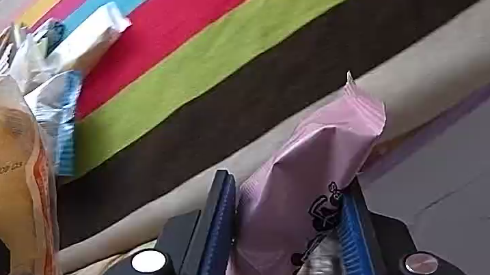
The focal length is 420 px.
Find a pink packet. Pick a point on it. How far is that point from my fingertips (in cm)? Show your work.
Where the fingertips would meet: pixel (288, 195), depth ≈ 12.9 cm
Pink packet: pixel (288, 203), depth ≈ 10.8 cm
Ahead = object depth − fingertip depth = 10.8 − 12.9 = -2.1 cm
Right of the fingertips ≈ 0.0 cm
Down from the fingertips ≈ -0.4 cm
Straight-line distance = √(ahead² + right² + down²) = √((-2.1)² + 0.0² + (-0.4)²) = 2.1 cm
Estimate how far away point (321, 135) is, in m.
0.11
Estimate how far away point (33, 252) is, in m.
0.12
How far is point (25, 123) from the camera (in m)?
0.14
